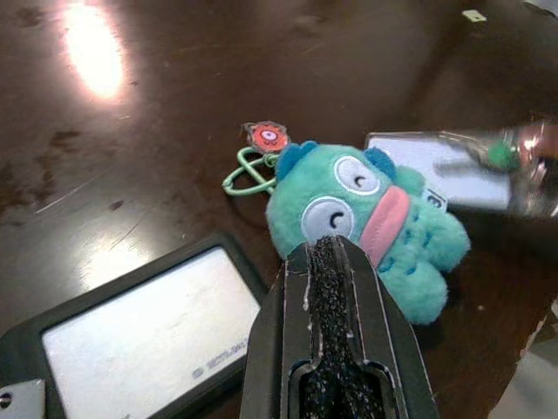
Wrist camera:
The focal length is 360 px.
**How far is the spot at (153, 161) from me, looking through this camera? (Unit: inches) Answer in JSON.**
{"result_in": 7.7}

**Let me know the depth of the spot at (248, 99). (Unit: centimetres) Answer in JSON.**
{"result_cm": 23.8}

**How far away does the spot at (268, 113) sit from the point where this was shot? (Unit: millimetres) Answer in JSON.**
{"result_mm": 234}

